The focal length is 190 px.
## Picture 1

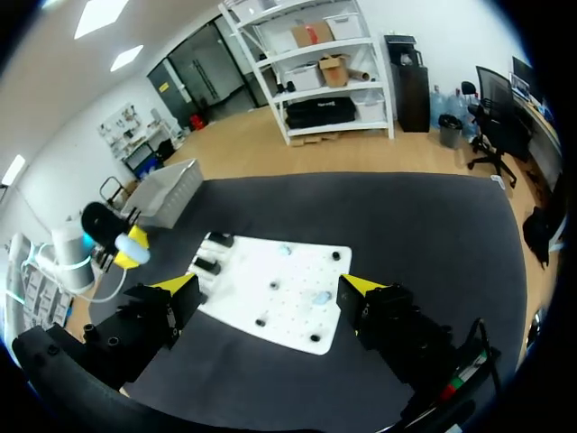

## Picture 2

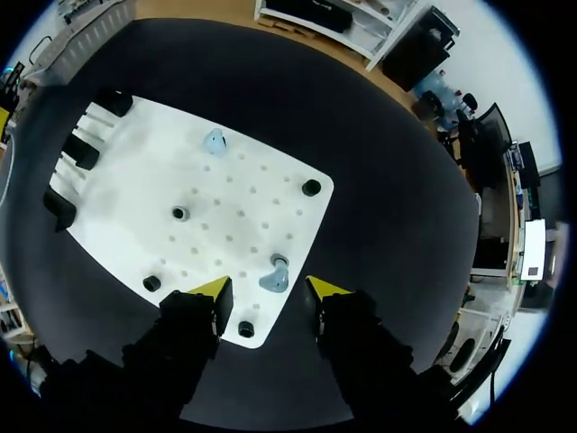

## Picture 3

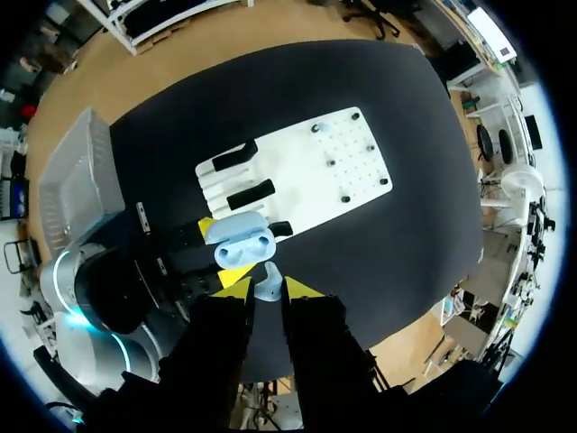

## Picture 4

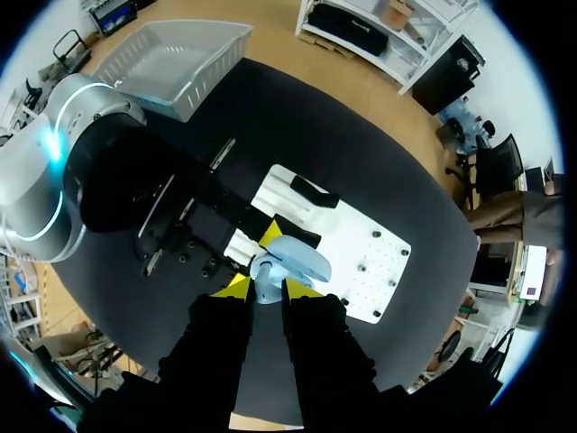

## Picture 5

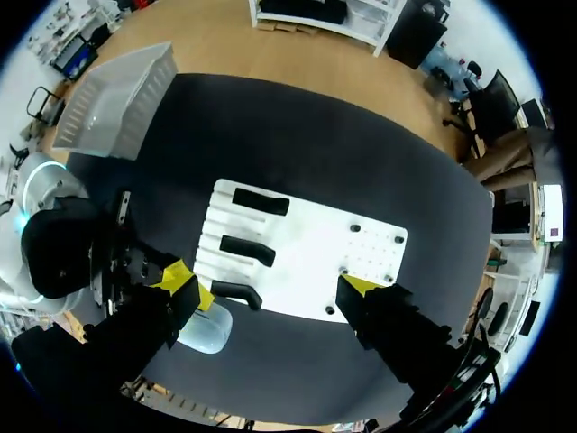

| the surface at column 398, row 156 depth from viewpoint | 0.8 feet |
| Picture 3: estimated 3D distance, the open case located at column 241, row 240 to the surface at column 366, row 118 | 1.0 feet |
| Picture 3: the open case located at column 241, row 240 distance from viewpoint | 0.5 feet |
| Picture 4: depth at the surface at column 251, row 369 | 0.8 feet |
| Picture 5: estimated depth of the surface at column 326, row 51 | 3.5 feet |
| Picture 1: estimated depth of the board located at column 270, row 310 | 0.8 feet |
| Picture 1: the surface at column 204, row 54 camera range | 8.5 feet |
